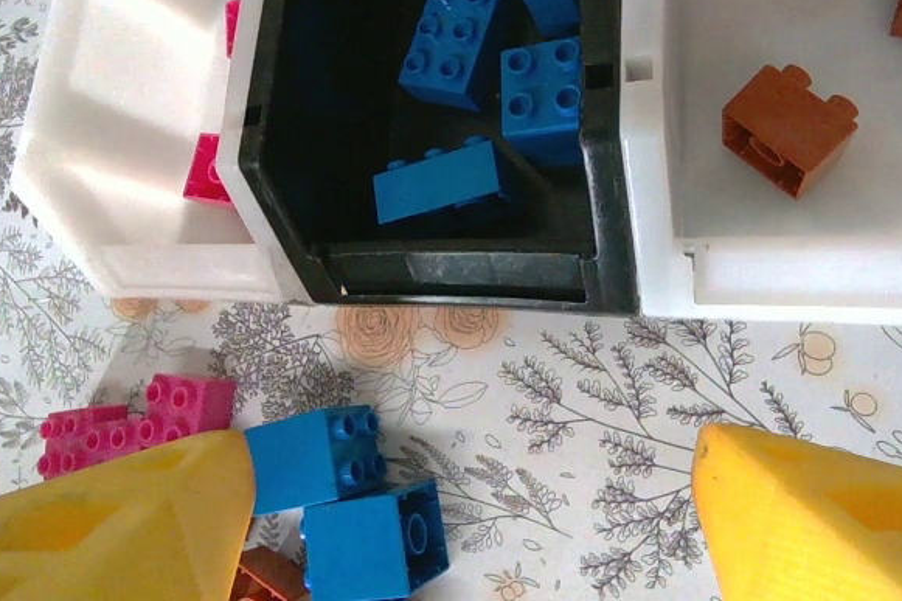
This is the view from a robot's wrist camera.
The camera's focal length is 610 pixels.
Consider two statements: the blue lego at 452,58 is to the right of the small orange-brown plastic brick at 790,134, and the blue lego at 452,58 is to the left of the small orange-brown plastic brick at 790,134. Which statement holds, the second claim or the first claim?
the second claim
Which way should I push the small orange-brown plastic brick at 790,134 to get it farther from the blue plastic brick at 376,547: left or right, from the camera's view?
right
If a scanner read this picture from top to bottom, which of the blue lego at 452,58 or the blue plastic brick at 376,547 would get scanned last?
the blue plastic brick
